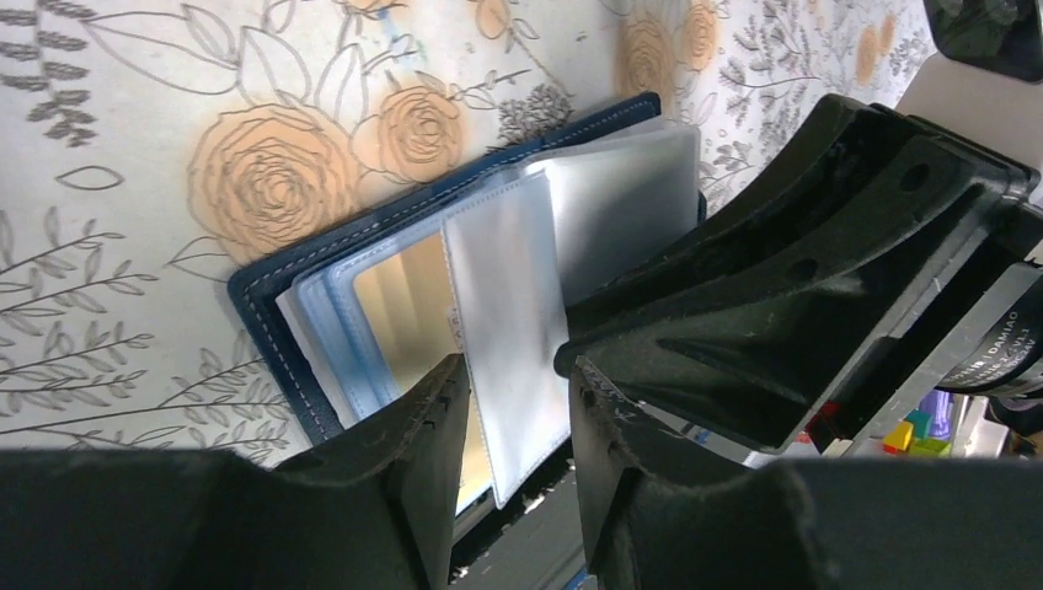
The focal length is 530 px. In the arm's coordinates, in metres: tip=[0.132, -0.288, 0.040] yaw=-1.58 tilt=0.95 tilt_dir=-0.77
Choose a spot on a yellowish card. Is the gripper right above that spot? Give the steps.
Yellowish card: pixel (404, 289)
Going straight down, the gripper lands at: (476, 351)
Offset right in the picture ≈ -0.020 m
Offset up in the picture ≈ 0.021 m
Picture right, in the arm's axes = (cos(yaw), sin(yaw)) = (cos(-1.58), sin(-1.58)) = (-0.009, -1.000)
Picture up, in the arm's axes = (-sin(yaw), cos(yaw)) = (1.000, -0.009)
Move = offset right × picture right + offset up × picture up = -0.020 × (-0.009, -1.000) + 0.021 × (1.000, -0.009) = (0.021, 0.020) m
New position = tip + move = (0.132, -0.288) + (0.021, 0.020) = (0.153, -0.268) m
Distance to move = √(0.021² + 0.020²) = 0.029 m
Lined up (within 0.02 m)? 0.029 ≥ 0.02, so no
